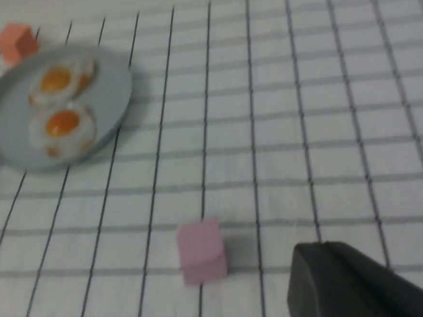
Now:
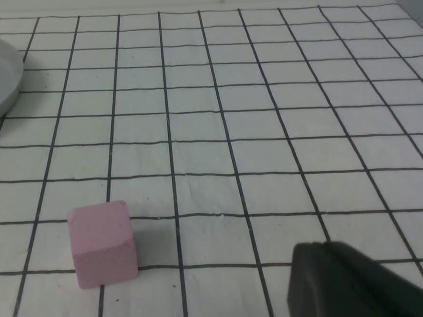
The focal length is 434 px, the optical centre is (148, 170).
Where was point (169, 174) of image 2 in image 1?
[252, 186]
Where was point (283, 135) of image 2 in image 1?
[355, 138]
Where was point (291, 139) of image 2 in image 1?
[363, 143]
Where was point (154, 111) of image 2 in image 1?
[241, 118]
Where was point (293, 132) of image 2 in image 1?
[365, 135]
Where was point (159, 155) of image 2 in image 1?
[244, 166]
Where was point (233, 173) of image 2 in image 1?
[307, 180]
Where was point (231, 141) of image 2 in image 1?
[308, 148]
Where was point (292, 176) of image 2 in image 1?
[359, 184]
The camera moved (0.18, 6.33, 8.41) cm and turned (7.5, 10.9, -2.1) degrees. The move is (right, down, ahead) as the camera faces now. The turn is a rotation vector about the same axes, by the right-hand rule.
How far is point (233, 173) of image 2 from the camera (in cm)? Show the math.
In image 1: (307, 180)
Lens distortion: small
Without the rotation = (307, 180) rotated by (-7.5, -10.9, 2.1) degrees = (218, 240)
Parallax in y = 240 - 173 = 67 px
Pixels from centre = 240 - 170 = 70 px
Depth = (focal length * move down - pixels from centre * move ahead) / parallax = (434 * 6.33 - 70 * 8.41) / 67 = (2747.22 - 588.7) / 67 = 2158.52 / 67 = 32.2 cm
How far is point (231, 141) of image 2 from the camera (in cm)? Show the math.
In image 1: (308, 148)
Lens distortion: small
Without the rotation = (308, 148) rotated by (-7.5, -10.9, 2.1) degrees = (219, 209)
Parallax in y = 209 - 141 = 68 px
Pixels from centre = 209 - 170 = 39 px
Depth = (focal length * move down - pixels from centre * move ahead) / parallax = (434 * 6.33 - 39 * 8.41) / 68 = (2747.22 - 327.99) / 68 = 2419.23 / 68 = 35.6 cm
